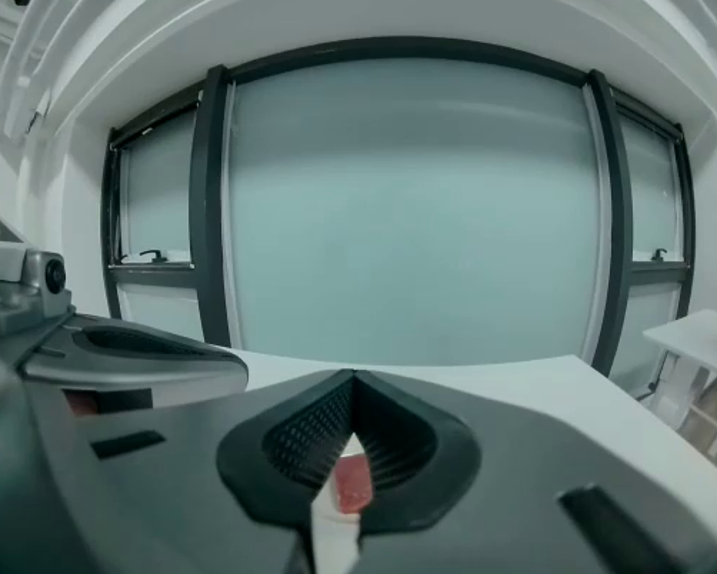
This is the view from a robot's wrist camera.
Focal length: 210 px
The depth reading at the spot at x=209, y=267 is 69.6 cm.
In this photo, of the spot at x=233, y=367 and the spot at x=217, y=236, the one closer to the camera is the spot at x=233, y=367.
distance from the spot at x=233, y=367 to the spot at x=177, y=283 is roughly 93.3 cm
